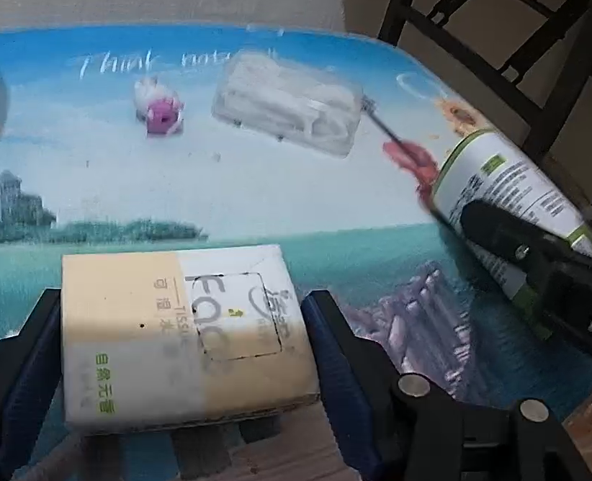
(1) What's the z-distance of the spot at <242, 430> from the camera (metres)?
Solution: About 0.121 m.
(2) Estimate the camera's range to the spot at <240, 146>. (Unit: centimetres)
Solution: About 21.8 cm.
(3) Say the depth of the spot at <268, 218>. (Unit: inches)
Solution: About 7.4 in.
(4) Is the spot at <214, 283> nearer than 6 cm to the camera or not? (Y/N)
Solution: N.
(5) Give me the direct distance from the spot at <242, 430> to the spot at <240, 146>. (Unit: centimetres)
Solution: About 14.2 cm.
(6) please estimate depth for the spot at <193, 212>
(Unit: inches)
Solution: About 7.0 in.
